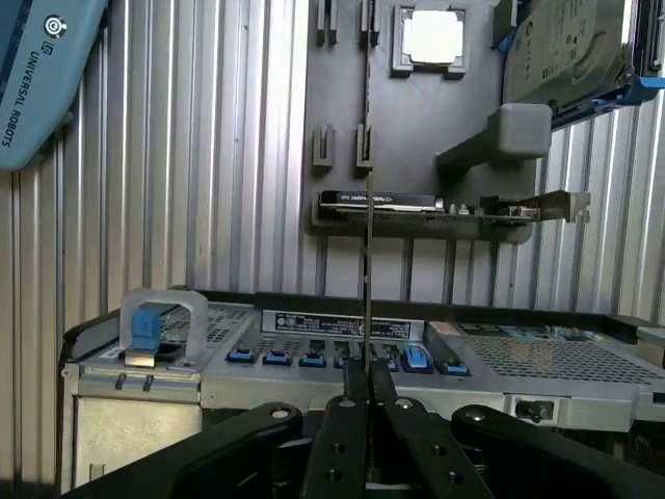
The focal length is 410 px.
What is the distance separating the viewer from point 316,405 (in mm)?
209

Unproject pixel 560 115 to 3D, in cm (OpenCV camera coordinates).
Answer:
(15.4, -9.3, 27.3)

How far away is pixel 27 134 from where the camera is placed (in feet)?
1.08

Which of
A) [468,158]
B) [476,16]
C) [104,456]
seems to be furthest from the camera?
[476,16]

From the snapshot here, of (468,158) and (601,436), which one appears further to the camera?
(601,436)

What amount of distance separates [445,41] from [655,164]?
22.7cm

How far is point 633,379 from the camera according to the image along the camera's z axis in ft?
0.80

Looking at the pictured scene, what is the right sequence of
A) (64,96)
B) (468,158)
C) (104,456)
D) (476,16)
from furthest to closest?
1. (476,16)
2. (64,96)
3. (468,158)
4. (104,456)

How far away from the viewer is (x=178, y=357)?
22.6 centimetres

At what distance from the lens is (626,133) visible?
14.61 inches

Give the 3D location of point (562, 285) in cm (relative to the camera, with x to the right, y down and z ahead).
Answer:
(21.6, 2.9, 38.0)

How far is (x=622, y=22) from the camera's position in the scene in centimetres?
21.8

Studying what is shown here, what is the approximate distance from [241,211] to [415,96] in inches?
7.29

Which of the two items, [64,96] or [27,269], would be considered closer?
[64,96]

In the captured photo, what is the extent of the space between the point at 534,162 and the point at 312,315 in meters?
0.24

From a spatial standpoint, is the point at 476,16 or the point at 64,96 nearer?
the point at 64,96

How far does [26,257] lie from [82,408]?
23.3cm

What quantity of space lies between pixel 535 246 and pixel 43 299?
45.7 cm

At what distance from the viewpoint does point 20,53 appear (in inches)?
12.61

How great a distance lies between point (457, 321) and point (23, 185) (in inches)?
16.13

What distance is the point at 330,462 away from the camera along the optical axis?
8.0 centimetres

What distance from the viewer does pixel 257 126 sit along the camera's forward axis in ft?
1.20

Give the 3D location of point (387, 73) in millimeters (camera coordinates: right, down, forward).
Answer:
(49, -159, 358)
